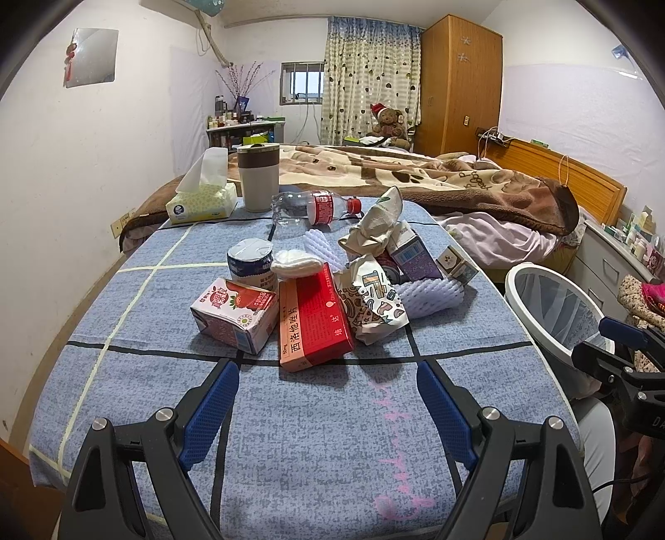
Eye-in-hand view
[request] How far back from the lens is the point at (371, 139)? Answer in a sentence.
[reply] From the lens, the point at (371, 139) is about 86.0 inches away.
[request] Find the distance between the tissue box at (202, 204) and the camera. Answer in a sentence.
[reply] The tissue box at (202, 204) appears at a camera distance of 16.7 inches.
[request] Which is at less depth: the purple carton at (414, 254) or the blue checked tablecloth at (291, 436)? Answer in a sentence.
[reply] Of the purple carton at (414, 254) and the blue checked tablecloth at (291, 436), the lower depth value goes to the blue checked tablecloth.
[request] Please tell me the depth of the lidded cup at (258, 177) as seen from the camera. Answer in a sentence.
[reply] The depth of the lidded cup at (258, 177) is 17.1 inches.
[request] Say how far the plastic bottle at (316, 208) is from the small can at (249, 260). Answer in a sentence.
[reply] The Euclidean distance from the plastic bottle at (316, 208) to the small can at (249, 260) measures 7.8 inches.
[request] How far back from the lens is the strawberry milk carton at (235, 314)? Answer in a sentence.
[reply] From where the picture was taken, the strawberry milk carton at (235, 314) is about 8.4 inches away.
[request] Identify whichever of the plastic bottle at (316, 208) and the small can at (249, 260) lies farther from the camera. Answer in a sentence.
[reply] Measured from the camera, the farther of the plastic bottle at (316, 208) and the small can at (249, 260) is the plastic bottle.
